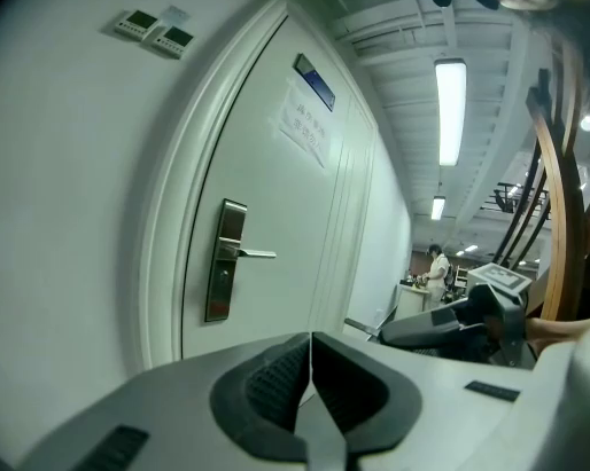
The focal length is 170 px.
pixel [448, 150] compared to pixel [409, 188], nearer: pixel [448, 150]
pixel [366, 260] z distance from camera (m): 1.33
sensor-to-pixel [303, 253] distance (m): 0.69
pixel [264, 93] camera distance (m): 0.47
